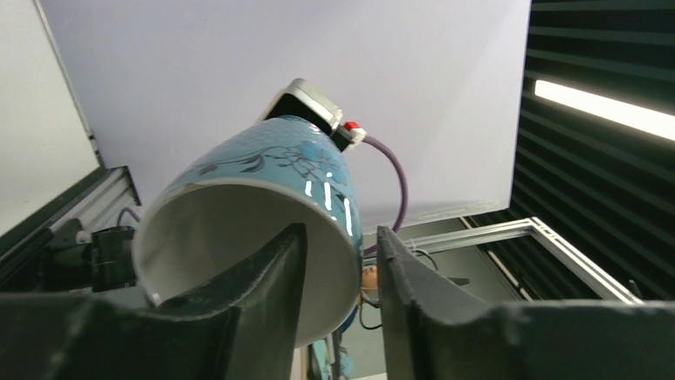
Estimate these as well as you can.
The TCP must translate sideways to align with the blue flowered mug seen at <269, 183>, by 2.1 cm left.
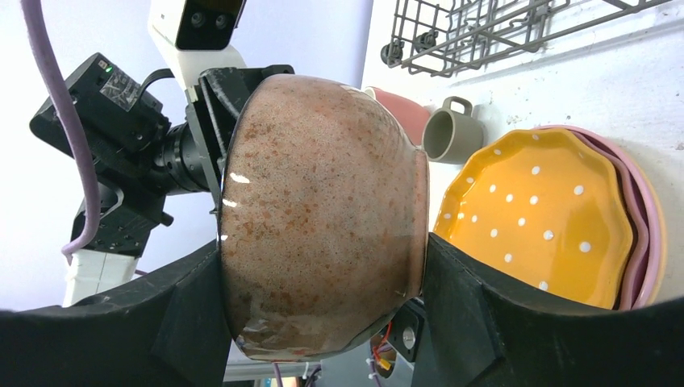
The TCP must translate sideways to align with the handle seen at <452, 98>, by 14.2 cm right.
